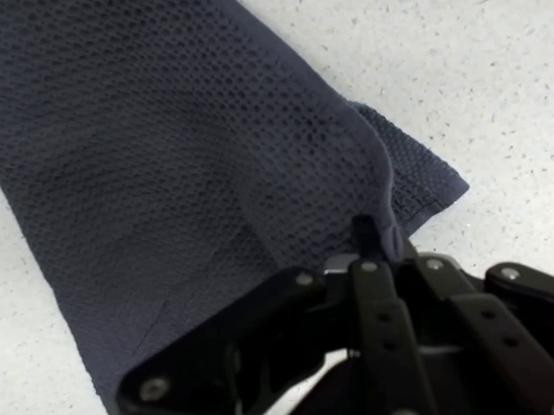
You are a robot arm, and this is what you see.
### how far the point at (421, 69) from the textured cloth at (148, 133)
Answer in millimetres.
139mm

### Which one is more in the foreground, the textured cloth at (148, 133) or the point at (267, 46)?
the point at (267, 46)

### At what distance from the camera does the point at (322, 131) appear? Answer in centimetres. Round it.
19cm

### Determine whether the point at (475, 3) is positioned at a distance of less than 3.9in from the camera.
no

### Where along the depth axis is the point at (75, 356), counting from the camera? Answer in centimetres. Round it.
32cm

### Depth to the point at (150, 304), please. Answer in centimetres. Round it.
28cm

